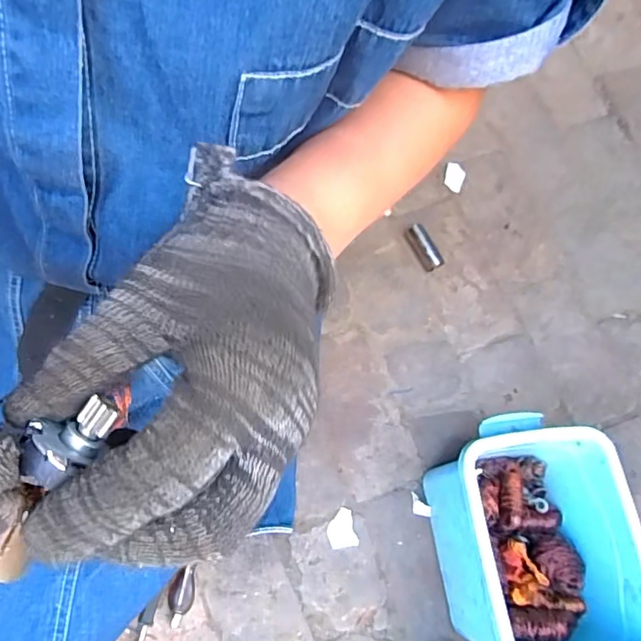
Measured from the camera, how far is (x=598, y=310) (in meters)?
0.93

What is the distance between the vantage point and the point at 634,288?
978 mm

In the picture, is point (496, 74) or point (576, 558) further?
point (576, 558)

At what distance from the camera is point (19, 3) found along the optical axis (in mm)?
174

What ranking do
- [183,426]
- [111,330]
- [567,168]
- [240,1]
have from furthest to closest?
[567,168]
[240,1]
[111,330]
[183,426]

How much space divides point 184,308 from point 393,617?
2.193 feet

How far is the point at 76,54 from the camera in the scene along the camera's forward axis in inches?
7.37

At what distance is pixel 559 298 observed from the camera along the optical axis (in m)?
0.93

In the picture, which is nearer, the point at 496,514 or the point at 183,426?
the point at 183,426

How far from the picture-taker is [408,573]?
711 millimetres

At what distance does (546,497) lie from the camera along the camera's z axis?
74.5cm

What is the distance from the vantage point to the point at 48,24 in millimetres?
180

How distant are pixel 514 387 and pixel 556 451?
0.438ft

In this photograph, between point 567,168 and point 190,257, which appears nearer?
point 190,257

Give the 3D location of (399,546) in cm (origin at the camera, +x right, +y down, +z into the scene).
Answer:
(10.0, 31.0, 72.3)

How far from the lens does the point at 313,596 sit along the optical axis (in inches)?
26.71

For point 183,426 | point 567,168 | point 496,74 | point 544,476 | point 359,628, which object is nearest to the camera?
point 183,426

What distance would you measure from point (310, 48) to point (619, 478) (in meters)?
0.65

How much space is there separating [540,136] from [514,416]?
57.6cm

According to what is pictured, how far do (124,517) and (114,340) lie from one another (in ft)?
0.19

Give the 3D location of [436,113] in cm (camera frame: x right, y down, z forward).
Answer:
(5.8, -11.0, 31.6)

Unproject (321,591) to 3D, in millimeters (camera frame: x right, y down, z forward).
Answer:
(-3, 362, 682)

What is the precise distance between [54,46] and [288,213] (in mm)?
101
